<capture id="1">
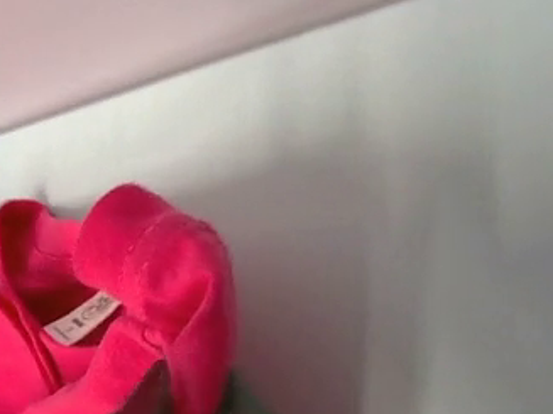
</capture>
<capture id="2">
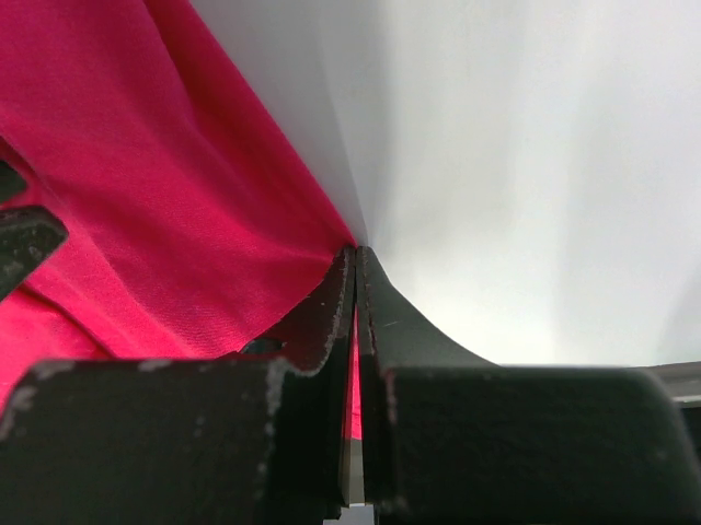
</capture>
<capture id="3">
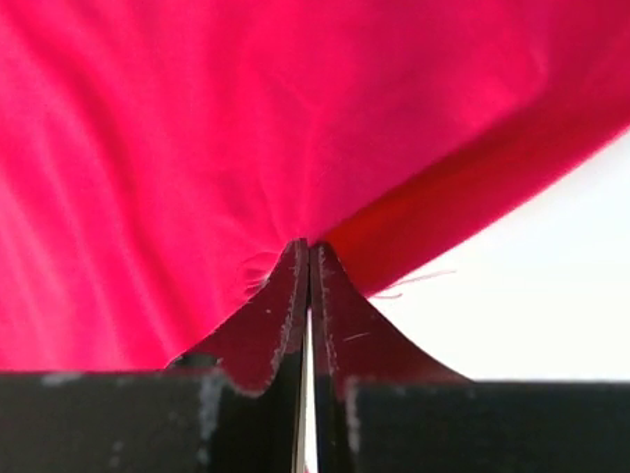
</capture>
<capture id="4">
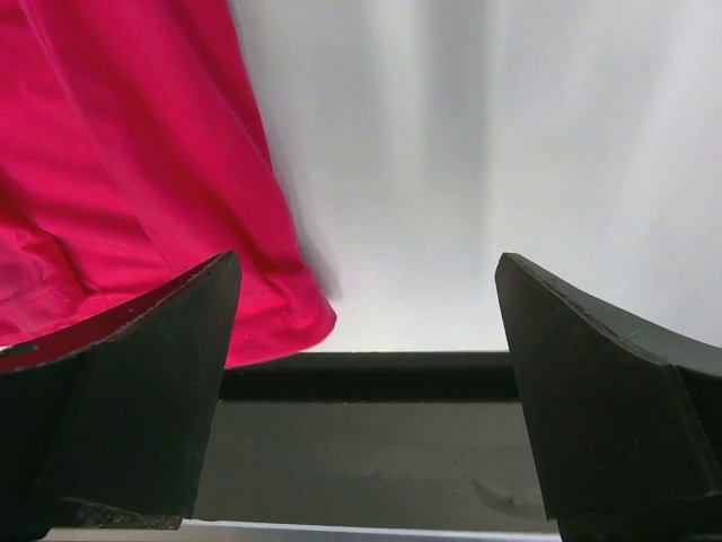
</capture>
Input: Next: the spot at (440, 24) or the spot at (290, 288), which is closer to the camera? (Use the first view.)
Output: the spot at (440, 24)
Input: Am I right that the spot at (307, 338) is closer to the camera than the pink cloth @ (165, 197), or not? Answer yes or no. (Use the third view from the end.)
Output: yes
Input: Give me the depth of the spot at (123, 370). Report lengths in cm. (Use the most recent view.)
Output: 8.1 cm
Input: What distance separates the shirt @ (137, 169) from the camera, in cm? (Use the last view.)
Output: 19.2 cm
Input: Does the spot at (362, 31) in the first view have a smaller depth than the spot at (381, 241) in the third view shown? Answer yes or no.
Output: no
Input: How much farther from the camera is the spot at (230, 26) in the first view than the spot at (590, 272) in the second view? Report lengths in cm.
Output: 5.8 cm
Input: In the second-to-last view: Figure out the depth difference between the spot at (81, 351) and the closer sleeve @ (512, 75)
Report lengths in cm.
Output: 8.4 cm
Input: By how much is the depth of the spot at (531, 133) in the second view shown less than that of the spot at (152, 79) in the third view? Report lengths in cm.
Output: 4.6 cm
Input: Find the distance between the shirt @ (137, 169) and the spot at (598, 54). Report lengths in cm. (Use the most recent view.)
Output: 19.5 cm
